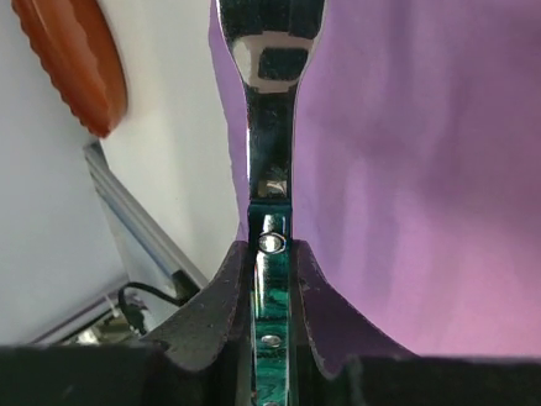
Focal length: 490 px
### depth from camera for point (358, 165)
~176 mm

### Compute the depth of point (199, 273) in camera coordinates.
~452 mm

### How do point (416, 72) and point (332, 163) compare, which is closer to the camera?
point (416, 72)

### Which is more close to camera, point (457, 306) or point (261, 75)?
point (261, 75)

### how far away is point (261, 75) from point (358, 165)
~77 mm

### If I'm looking through this camera, how far away is point (167, 62)?
~269 mm

